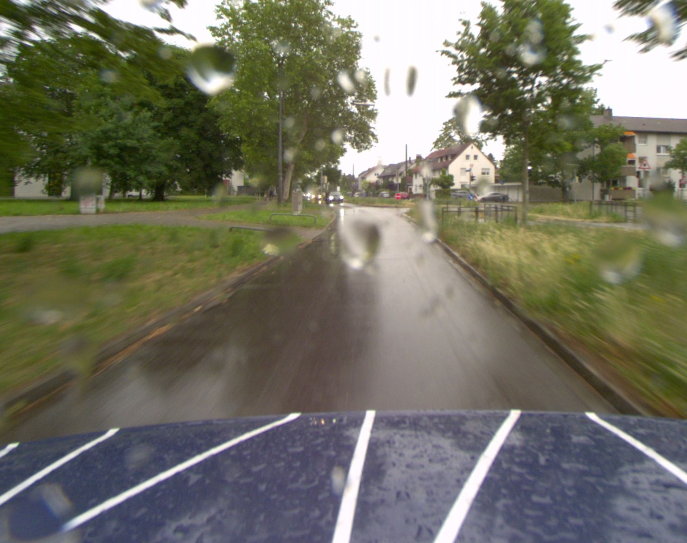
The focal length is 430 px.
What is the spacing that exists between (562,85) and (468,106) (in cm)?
234

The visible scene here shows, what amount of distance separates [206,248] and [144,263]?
211 centimetres

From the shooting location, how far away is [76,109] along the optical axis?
32.9m

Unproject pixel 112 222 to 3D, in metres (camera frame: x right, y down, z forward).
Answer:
(-8.73, -1.96, 16.87)

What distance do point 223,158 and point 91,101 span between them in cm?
1082

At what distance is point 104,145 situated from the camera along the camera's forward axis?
88.2 feet

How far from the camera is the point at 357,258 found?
1076 cm

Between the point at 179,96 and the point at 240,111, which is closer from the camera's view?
the point at 240,111

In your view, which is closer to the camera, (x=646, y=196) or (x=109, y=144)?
(x=109, y=144)

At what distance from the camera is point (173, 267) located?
330 inches

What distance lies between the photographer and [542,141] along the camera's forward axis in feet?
34.5

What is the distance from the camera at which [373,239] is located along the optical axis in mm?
14909

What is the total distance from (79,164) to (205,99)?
1094cm

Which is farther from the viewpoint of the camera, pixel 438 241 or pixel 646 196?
pixel 646 196

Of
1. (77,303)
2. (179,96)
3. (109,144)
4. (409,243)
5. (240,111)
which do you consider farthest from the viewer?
(179,96)

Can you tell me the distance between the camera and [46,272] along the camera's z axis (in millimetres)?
7342

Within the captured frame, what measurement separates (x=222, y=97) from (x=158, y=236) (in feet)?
69.0

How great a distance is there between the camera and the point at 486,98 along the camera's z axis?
30.9ft

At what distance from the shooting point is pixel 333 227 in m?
20.8

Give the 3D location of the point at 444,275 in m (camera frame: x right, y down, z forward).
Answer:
(1.97, 0.06, 8.22)

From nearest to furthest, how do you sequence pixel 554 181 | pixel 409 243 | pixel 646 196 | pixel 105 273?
pixel 105 273 → pixel 409 243 → pixel 554 181 → pixel 646 196

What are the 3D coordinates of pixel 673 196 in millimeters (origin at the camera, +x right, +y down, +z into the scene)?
(39463, -8755, 47825)

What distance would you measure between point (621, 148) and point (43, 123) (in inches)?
1857
